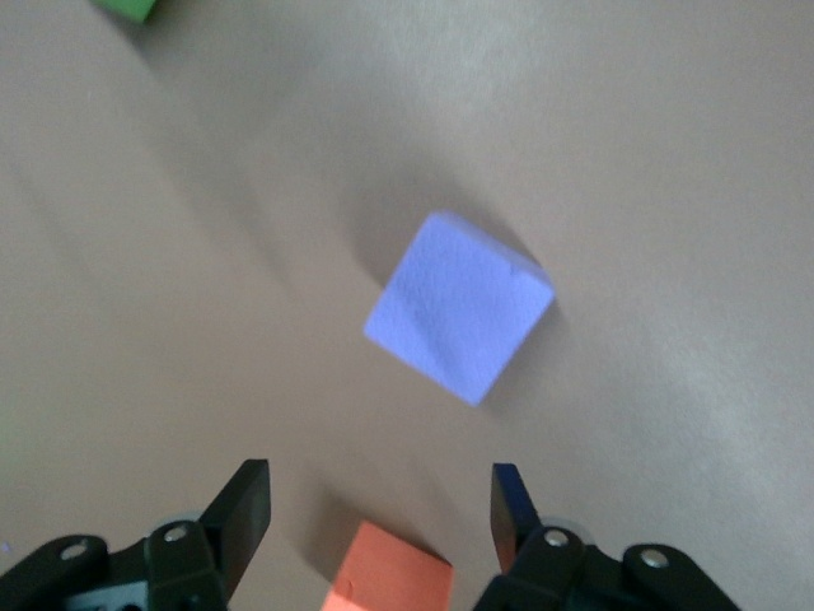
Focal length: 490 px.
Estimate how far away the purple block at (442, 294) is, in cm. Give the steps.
True size ≈ 5.9 cm
Endpoints: (398, 266), (519, 344)
Apparent size = √((519 − 398)² + (344 − 266)²) = 144 px
Depth = focal length × true size / apparent size = 490 × 5.9 / 144 = 20.1 cm
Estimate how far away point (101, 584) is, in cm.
10.1
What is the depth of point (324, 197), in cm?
26.7
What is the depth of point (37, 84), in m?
0.29
